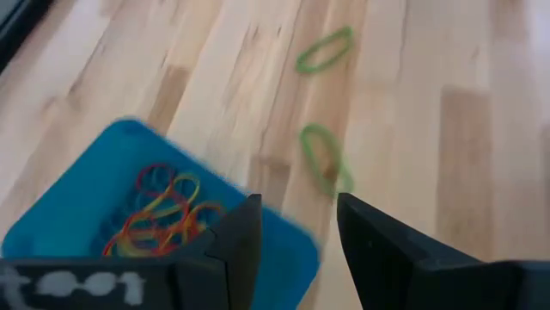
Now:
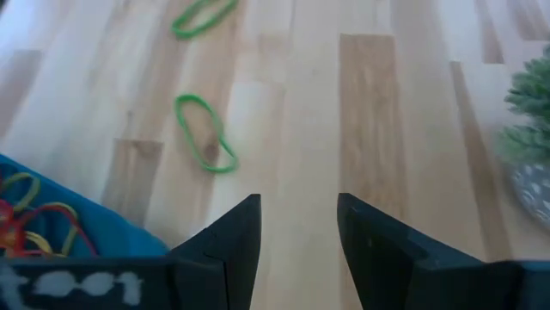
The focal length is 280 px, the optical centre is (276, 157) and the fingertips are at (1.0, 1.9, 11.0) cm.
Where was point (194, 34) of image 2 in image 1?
[315, 69]
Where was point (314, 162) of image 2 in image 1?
[414, 197]
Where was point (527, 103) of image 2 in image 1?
out of view
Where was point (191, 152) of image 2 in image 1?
[314, 175]
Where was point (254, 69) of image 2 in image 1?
[366, 110]
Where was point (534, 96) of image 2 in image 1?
out of view
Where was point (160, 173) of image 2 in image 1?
[289, 189]
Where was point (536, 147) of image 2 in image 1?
out of view
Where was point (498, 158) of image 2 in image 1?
out of view
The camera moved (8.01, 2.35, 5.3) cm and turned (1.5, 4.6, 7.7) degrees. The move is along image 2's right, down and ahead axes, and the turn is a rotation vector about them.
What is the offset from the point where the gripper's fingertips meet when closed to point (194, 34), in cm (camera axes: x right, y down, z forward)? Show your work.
Match in image 1: (315, 69)
Lens distortion: small
Without the rotation = (315, 69) rotated by (-1.5, -4.6, -7.7) degrees = (281, 75)
Shift in x = 281 - 194 = 87 px
Pixels from centre = 281 - 276 = 5 px
Depth = (focal length * move right - pixels from centre * move ahead) / shift = (280 * 8.01 - 5 * 5.3) / 87 = (2242.8 - 26.5) / 87 = 2216.3 / 87 = 25.5 cm
Right of the camera ~ -7.5 cm
Down from the camera ~ -11.3 cm
From the fingertips = (right, down, depth) - fingertips = (-7.5, -11.3, 25.5) - (1.0, 1.9, 11.0) = (-8.5, -13.2, 14.5) cm
Between the fingers? no
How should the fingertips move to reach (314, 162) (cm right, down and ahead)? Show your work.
Match in image 1: (414, 197)
Lens distortion: small
Without the rotation = (414, 197) rotated by (-1.5, -4.6, -7.7) degrees = (392, 186)
Shift in x = 392 - 314 = 78 px
Pixels from centre = 392 - 276 = 116 px
Depth = (focal length * move right - pixels from centre * move ahead) / shift = (280 * 8.01 - 116 * 5.3) / 78 = (2242.8 - 614.8) / 78 = 1628 / 78 = 20.9 cm
Right of the camera = (x - centre x) * depth / focal length = (314 - 276) * 20.9 / 280 = 2.8 cm
Down from the camera = (y - centre y) * depth / focal length = (162 - 157) * 20.9 / 280 = 0.4 cm
From the fingertips = (right, down, depth) - fingertips = (2.8, 0.4, 20.9) - (1.0, 1.9, 11.0) = (1.8, -1.5, 9.9) cm
Between the fingers? no
